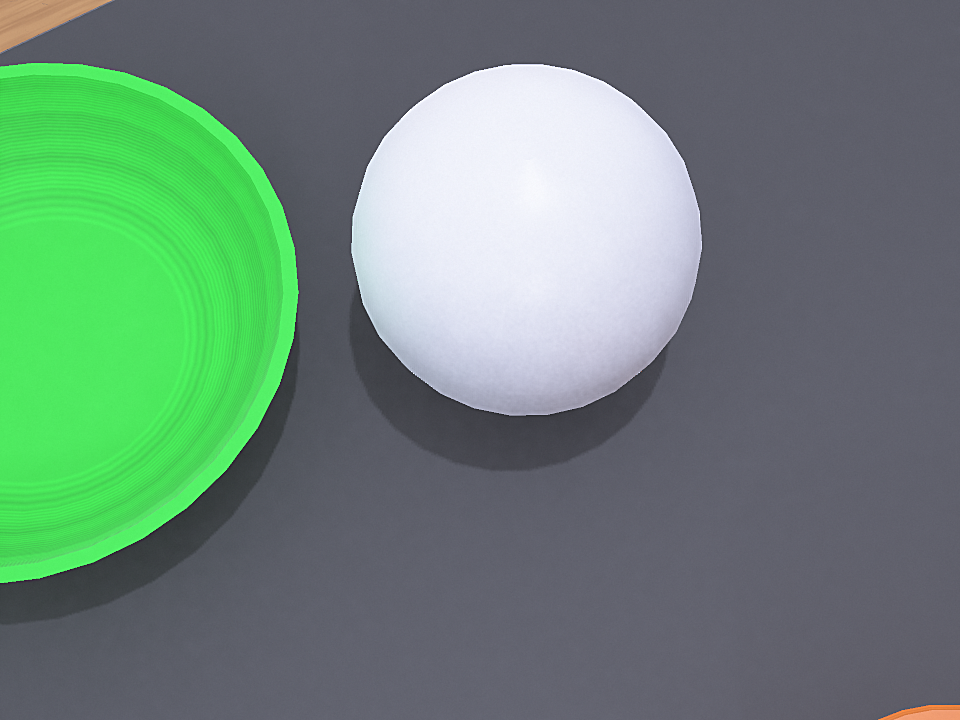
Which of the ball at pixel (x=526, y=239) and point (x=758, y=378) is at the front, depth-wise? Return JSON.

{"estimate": "ball at pixel (x=526, y=239)"}

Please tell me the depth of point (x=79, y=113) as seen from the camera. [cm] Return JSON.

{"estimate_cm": 32.8}

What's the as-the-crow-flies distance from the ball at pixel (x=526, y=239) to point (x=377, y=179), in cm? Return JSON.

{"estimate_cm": 3.4}

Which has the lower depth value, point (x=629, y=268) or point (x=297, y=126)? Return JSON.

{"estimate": "point (x=629, y=268)"}

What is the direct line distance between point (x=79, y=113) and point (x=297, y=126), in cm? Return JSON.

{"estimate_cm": 4.8}

